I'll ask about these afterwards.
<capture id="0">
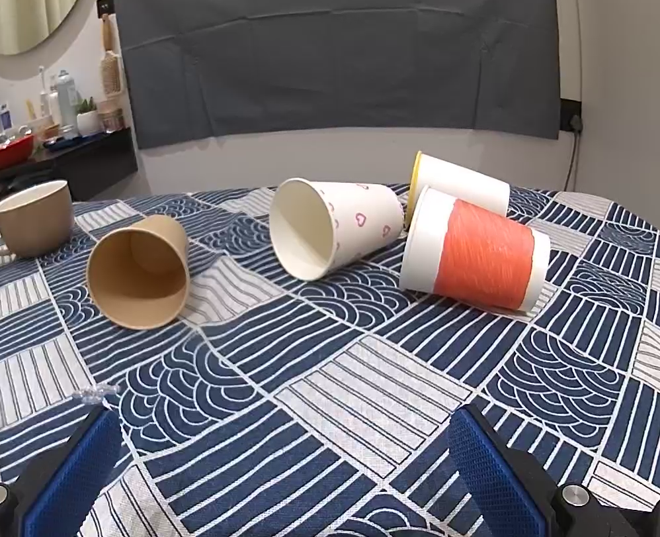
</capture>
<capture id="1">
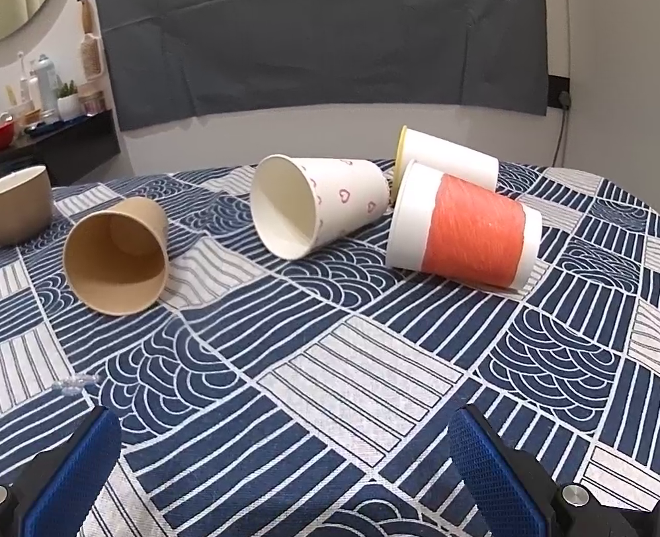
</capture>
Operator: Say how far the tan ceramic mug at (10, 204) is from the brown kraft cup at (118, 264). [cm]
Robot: 19.2
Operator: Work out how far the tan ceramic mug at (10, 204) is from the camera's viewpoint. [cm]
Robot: 32.3
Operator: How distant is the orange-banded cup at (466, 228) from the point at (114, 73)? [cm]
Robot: 107.5
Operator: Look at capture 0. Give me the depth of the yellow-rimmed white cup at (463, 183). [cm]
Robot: 34.2
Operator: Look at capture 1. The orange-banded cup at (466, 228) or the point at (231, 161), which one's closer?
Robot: orange-banded cup at (466, 228)
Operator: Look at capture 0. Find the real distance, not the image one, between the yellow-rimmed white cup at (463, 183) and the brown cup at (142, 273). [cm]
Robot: 28.0
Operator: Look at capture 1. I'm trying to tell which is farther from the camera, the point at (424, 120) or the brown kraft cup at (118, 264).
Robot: point at (424, 120)
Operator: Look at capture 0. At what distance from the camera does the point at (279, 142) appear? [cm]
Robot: 100.2
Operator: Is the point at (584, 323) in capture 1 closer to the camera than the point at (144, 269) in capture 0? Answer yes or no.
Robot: yes
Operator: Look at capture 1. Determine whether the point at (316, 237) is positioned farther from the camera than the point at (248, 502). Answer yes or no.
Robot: yes
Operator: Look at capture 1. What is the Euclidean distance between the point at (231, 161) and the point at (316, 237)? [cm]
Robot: 84.4
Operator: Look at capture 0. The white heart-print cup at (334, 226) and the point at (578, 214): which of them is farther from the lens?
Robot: point at (578, 214)
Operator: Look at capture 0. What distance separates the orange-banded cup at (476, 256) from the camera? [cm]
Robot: 23.6
